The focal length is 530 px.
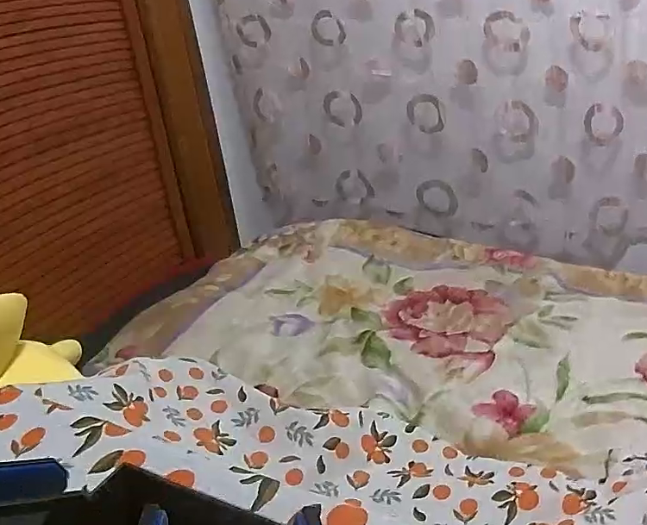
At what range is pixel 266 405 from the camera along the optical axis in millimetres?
641

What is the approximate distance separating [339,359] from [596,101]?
4.576 ft

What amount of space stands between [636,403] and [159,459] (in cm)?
74.2

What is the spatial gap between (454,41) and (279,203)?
1.04 m

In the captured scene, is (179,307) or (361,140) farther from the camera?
(361,140)

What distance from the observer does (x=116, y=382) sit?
0.55m

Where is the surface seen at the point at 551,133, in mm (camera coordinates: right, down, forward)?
(812, -493, 1739)

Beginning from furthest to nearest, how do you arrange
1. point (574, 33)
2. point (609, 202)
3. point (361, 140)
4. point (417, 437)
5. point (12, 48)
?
point (361, 140) > point (609, 202) > point (574, 33) > point (12, 48) > point (417, 437)

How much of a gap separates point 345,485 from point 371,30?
1716 millimetres

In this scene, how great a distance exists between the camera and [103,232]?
42.62 inches

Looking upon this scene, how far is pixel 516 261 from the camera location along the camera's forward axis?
1.22m

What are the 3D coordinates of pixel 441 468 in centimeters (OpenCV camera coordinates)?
(15.4, 24.8, 61.9)

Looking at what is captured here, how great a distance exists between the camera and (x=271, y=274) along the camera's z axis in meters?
1.18

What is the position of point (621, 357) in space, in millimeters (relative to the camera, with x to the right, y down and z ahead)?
(545, 134, 847)

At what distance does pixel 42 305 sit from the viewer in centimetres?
93.5

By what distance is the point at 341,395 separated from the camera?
81.0cm

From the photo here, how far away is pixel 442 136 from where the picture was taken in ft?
6.30

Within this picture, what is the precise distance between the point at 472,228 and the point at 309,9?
103.3 cm

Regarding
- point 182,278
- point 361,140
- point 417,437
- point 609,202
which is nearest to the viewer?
point 417,437

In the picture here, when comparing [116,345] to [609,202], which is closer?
[116,345]

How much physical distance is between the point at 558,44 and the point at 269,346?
1470 millimetres

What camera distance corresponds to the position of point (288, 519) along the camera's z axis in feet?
0.82

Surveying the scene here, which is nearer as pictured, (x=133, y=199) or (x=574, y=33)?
(x=133, y=199)
